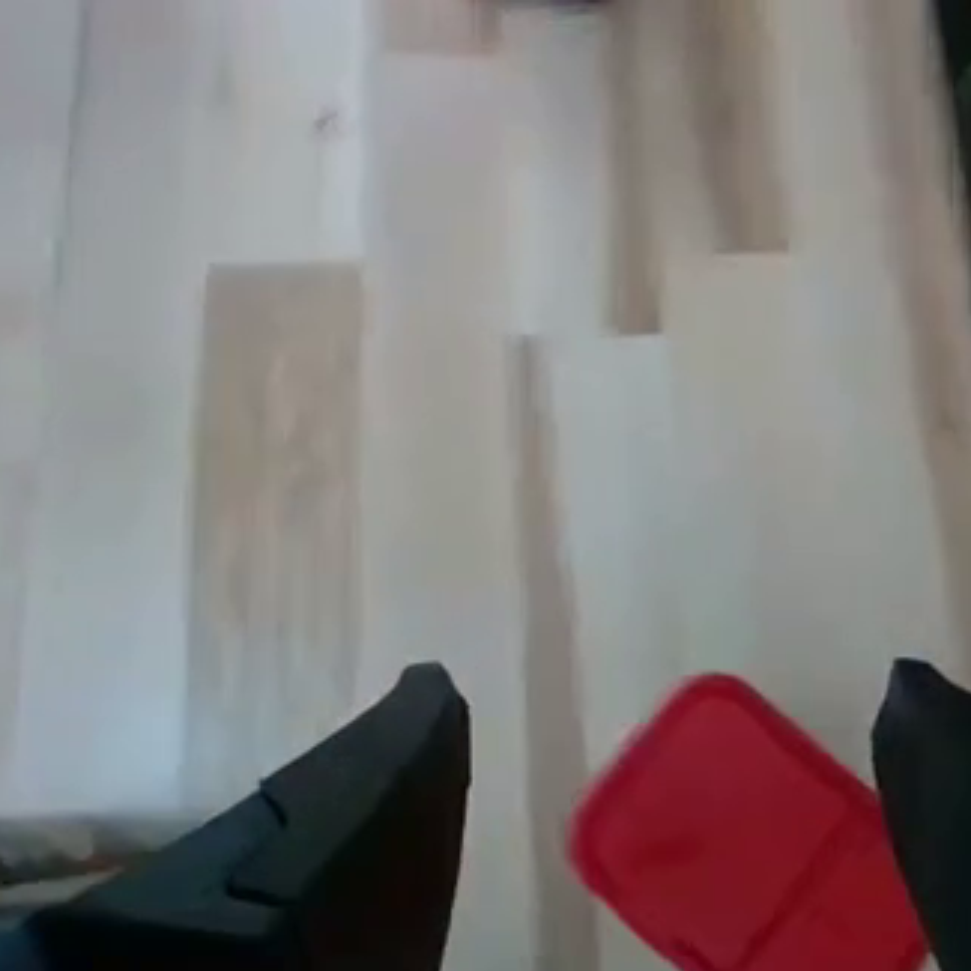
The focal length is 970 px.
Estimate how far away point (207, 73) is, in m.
0.307
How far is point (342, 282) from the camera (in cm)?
29.1
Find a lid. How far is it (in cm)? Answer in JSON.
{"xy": [733, 852], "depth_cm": 17.7}
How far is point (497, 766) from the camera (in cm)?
25.9
